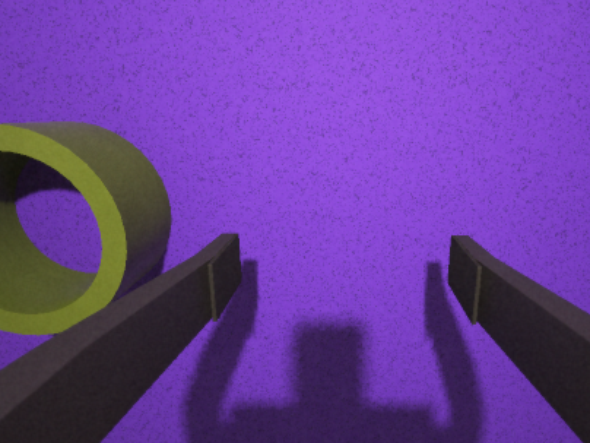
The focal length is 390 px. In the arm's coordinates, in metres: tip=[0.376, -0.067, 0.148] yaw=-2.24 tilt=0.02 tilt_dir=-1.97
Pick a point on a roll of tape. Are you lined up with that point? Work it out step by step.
Roll of tape: pixel (9, 256)
Where the gripper would land: (342, 223)
Error right in the image ≈ -0.177 m
Error up in the image ≈ -0.013 m
Image right, in the arm's axes = (cos(yaw), sin(yaw)) = (cos(-2.24), sin(-2.24)) = (-0.620, -0.784)
Image up, in the arm's axes = (-sin(yaw), cos(yaw)) = (0.784, -0.620)
Move = error right × image right + error up × image up = -0.177 × (-0.620, -0.784) + (-0.013) × (0.784, -0.620) = (0.100, 0.147) m
Goal = tip + move = (0.376, -0.067) + (0.100, 0.147) = (0.476, 0.080) m
Distance to move = √(0.100² + 0.147²) = 0.178 m
Lined up (within 0.02 m)? 0.178 ≥ 0.02, so no
